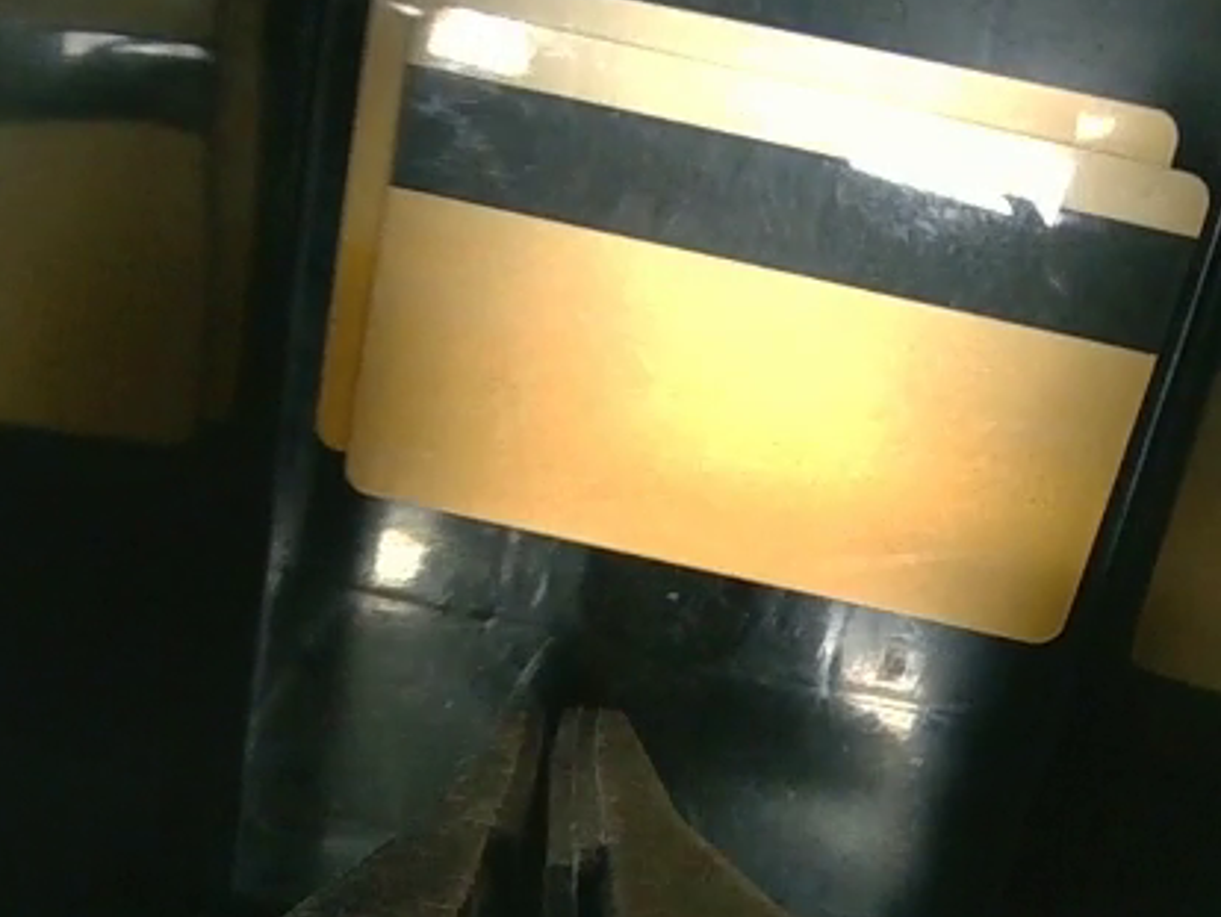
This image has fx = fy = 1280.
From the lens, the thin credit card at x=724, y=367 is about 14.4 centimeters away.
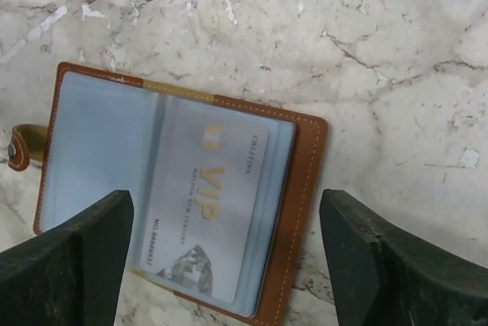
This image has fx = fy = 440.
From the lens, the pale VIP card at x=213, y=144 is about 20.8 centimeters away.
